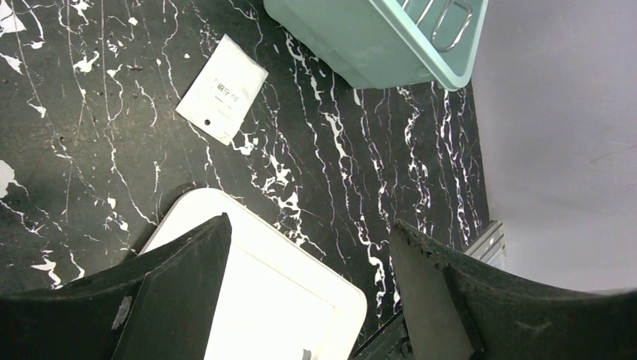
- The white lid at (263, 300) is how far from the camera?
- 35.1 centimeters
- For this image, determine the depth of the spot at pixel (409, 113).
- 51.9 centimeters
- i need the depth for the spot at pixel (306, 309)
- 38.9 centimeters
